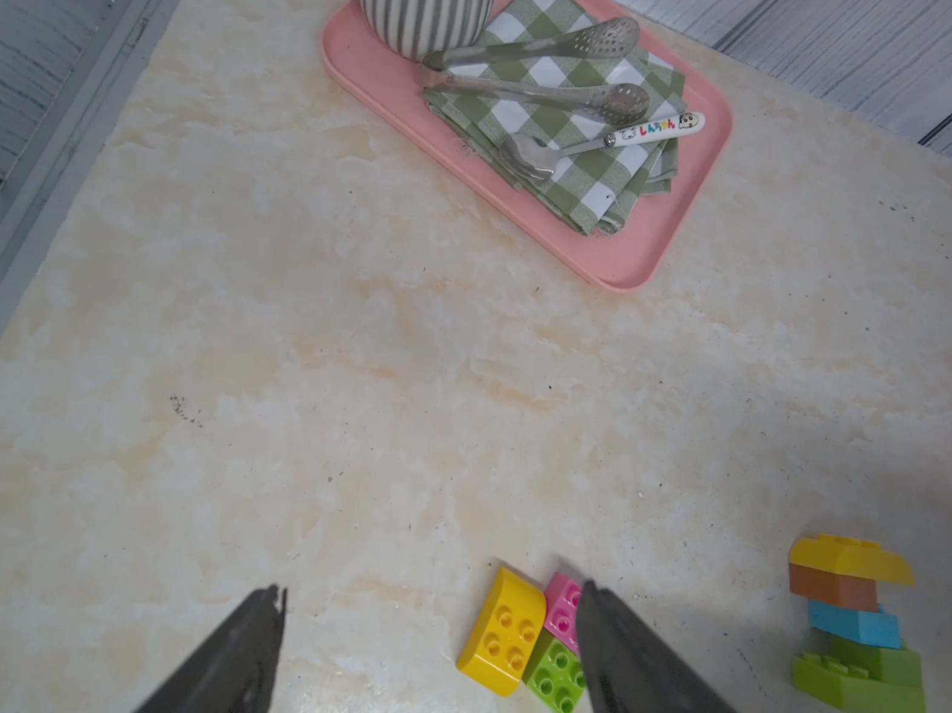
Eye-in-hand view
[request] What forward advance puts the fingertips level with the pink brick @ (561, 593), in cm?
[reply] Looks like 10.6 cm.
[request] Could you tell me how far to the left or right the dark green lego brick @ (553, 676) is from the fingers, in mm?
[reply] Roughly 79 mm right.
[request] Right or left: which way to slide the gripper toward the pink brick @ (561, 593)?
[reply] I'm going with right.
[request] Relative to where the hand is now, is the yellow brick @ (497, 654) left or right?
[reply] Pretty sure it's right.
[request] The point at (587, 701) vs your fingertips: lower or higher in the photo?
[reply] In the photo, the point at (587, 701) appears lower than the fingertips.
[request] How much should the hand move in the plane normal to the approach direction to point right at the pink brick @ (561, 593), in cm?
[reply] The alignment correction needed for the pink brick @ (561, 593) in the end effector's frame is 8.8 cm right and 14.2 cm down.
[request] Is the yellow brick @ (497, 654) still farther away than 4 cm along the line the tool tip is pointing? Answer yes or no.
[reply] Yes
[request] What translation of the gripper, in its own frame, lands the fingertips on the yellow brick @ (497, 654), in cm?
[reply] It's 4.5 cm right, 15.9 cm down and 8.1 cm forward in the gripper's frame.
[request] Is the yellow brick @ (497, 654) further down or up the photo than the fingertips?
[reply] In the photo, the yellow brick @ (497, 654) appears further down.
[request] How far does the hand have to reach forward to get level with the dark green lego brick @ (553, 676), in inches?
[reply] Something like 3.0 in.
